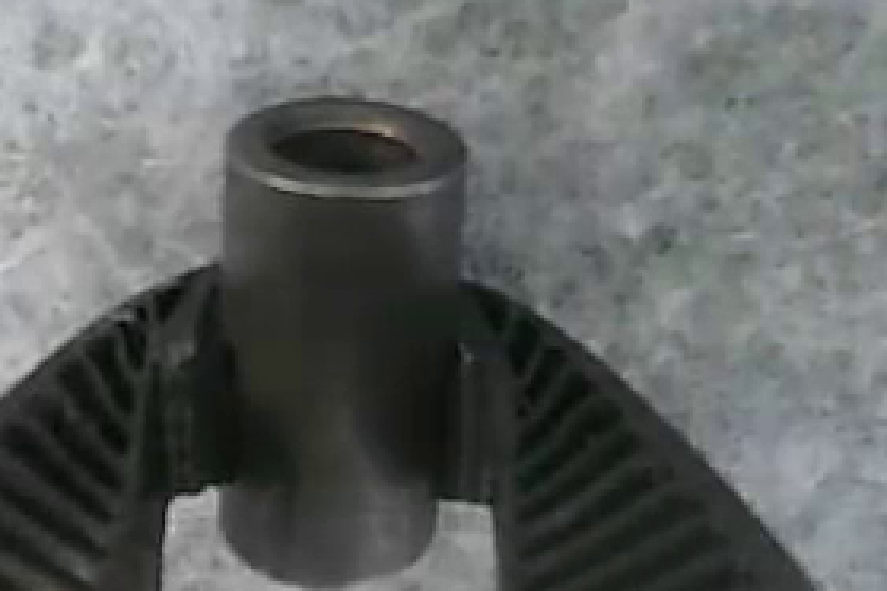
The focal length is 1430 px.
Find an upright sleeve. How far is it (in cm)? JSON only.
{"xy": [344, 230], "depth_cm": 10.6}
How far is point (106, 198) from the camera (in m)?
0.129
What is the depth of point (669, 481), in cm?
9.9
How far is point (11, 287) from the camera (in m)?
0.131
